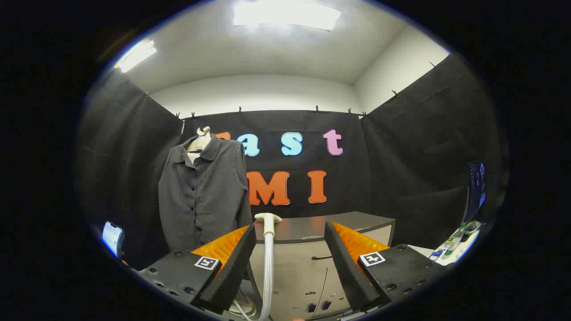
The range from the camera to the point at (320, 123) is 1.466 m.
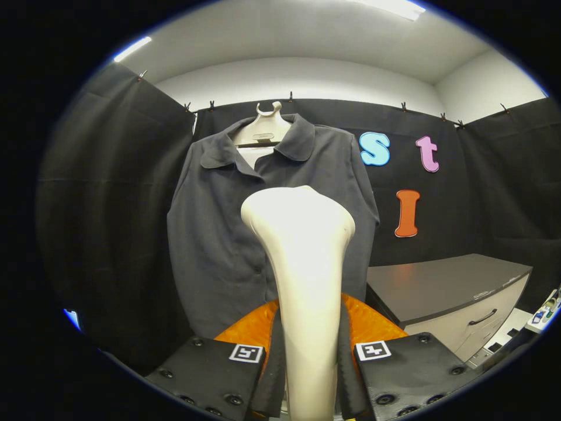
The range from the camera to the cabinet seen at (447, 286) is 0.293 m.
